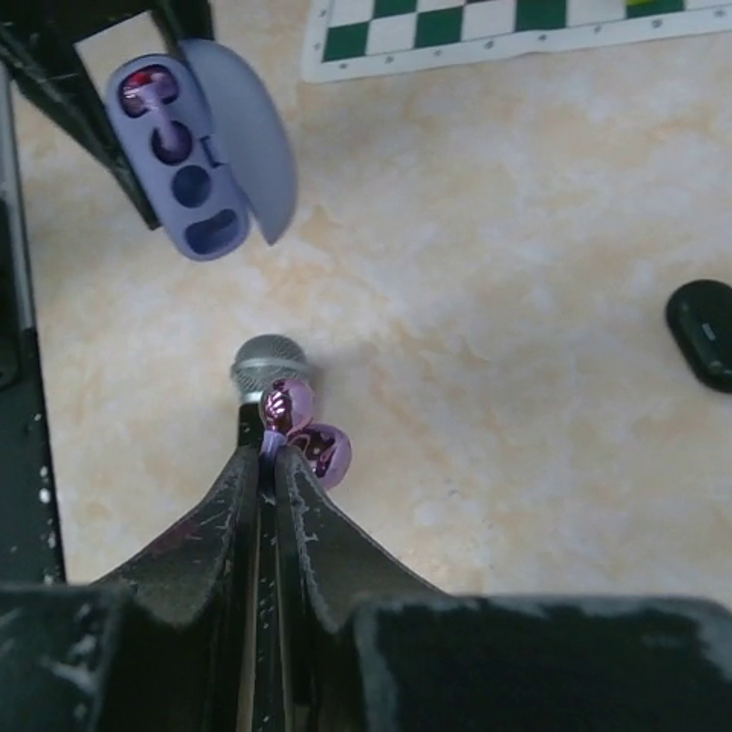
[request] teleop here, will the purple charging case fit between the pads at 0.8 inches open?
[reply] Nope.
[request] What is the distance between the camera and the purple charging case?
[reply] 7.9 inches.
